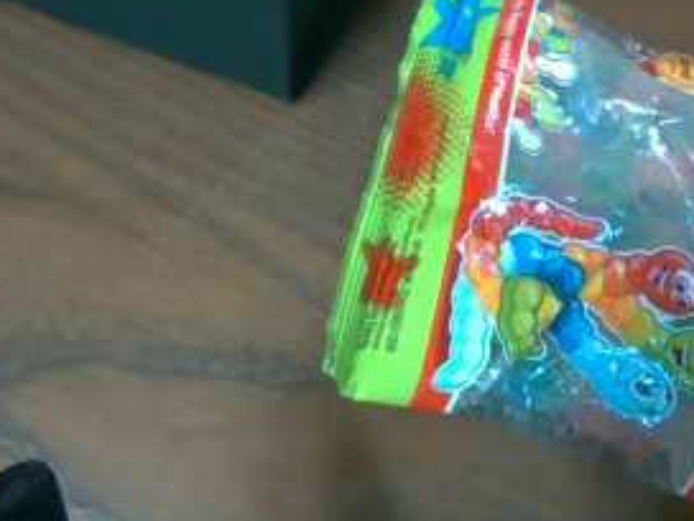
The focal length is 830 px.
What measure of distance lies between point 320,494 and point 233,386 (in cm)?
3.2

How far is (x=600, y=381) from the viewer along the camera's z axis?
17.8 centimetres

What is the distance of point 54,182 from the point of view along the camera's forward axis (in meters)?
0.22

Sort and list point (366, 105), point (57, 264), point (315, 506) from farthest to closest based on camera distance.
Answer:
point (366, 105), point (57, 264), point (315, 506)

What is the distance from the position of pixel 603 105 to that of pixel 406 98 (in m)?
0.05

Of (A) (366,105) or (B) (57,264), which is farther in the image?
(A) (366,105)

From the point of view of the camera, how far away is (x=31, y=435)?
19.0 cm

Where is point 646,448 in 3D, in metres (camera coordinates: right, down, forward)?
(0.066, 0.041, 0.177)

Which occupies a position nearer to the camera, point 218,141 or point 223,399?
point 223,399

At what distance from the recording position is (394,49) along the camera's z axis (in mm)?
245

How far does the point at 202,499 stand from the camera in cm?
18.5

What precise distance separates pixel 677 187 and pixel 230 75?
12.3 centimetres

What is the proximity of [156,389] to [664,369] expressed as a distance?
11.5 centimetres

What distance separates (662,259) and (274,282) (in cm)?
9.4

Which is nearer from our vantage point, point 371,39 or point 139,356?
point 139,356

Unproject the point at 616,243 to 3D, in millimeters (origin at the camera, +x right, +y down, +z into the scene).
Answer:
(64, -4, 189)

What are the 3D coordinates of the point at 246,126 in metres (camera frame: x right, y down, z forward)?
(-0.027, -0.037, 0.230)

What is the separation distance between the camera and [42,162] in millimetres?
222

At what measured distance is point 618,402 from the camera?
0.582 ft

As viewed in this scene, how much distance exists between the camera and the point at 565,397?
0.18 metres

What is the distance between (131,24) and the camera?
0.23 metres

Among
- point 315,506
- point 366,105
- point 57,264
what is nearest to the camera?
point 315,506

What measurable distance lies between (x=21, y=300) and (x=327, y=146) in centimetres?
8.4
